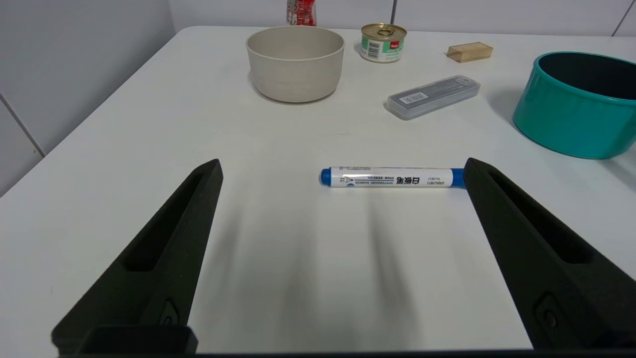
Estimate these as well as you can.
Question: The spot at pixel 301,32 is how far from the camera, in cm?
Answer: 40.3 cm.

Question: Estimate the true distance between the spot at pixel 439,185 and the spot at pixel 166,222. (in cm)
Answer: 22.5 cm.

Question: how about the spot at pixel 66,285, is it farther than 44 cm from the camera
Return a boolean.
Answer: False

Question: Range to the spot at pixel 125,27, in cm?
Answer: 44.2 cm.

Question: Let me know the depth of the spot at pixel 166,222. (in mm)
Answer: 88 mm.

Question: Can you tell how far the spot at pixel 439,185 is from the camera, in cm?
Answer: 26.4 cm.

